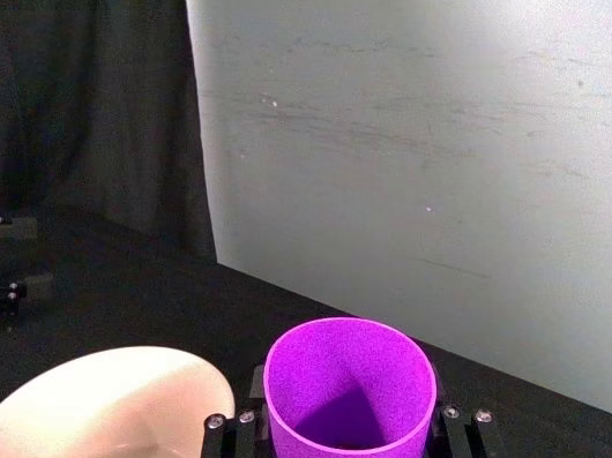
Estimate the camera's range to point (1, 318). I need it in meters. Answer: 0.489 meters
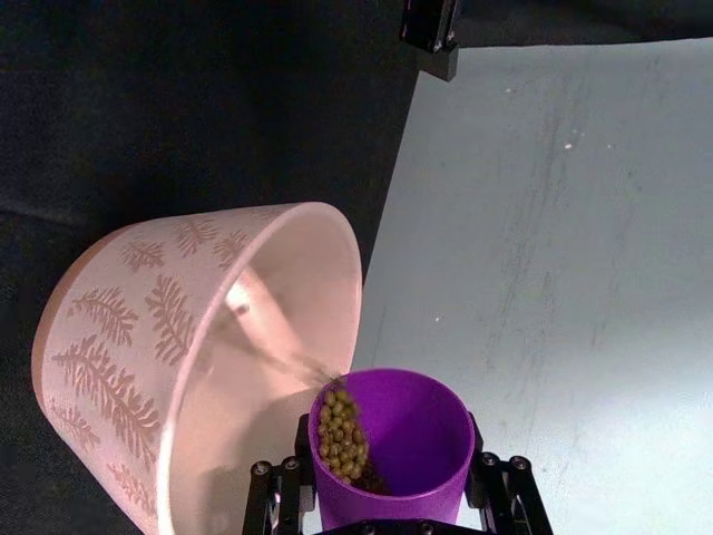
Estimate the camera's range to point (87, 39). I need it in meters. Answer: 0.145 meters
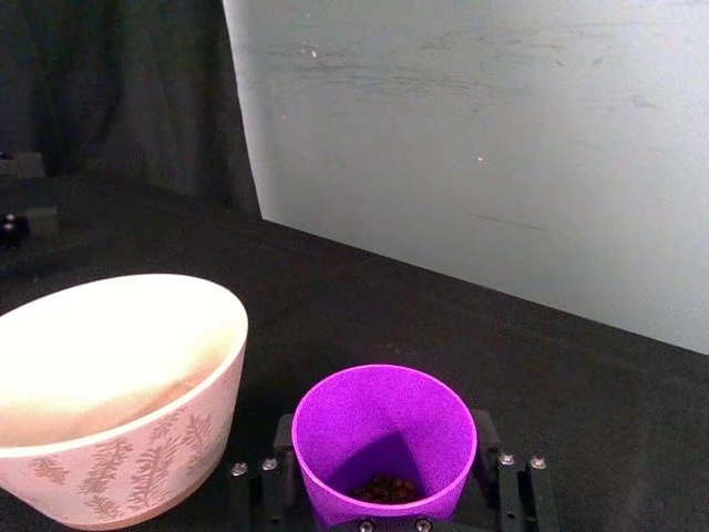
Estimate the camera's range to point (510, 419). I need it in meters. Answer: 0.267 meters
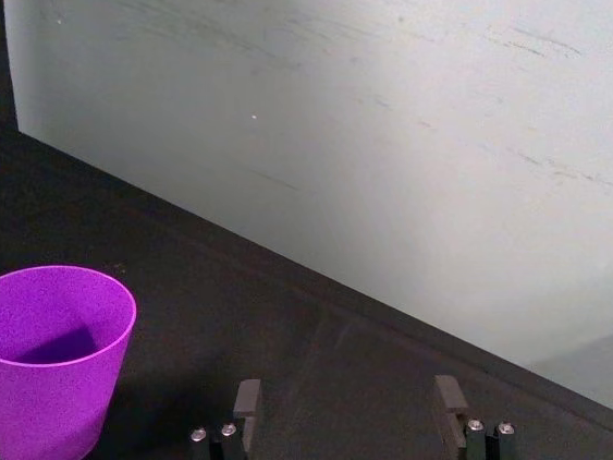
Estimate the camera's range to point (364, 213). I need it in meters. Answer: 0.709 meters
